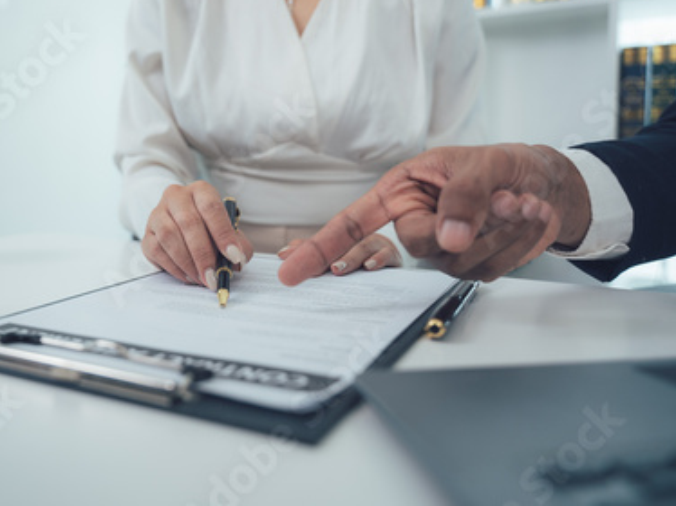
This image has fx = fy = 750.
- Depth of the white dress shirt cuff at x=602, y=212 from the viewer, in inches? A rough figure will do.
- 22 in, roughly.
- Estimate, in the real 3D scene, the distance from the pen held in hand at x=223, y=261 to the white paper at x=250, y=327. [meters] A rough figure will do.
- About 0.13 m.
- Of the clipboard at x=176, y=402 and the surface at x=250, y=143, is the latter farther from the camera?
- Yes
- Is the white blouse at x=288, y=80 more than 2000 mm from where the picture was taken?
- No
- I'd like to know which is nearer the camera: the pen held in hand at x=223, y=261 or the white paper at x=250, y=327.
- The white paper, I think.
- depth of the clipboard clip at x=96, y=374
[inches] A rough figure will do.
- It's roughly 15 in from the lens.
